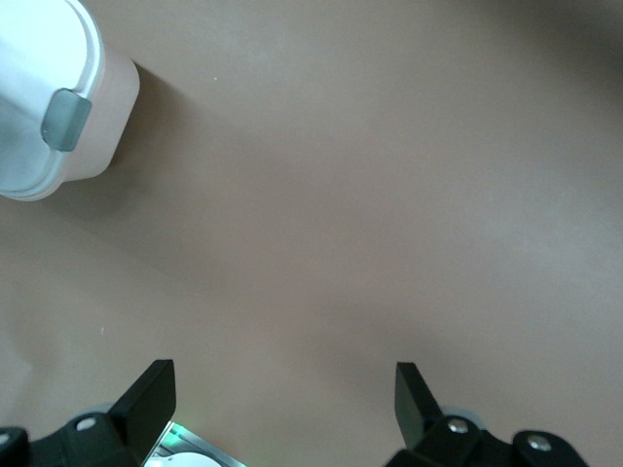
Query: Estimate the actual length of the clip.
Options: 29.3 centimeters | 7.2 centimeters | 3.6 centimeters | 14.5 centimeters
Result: 7.2 centimeters
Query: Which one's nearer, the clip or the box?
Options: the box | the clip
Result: the clip
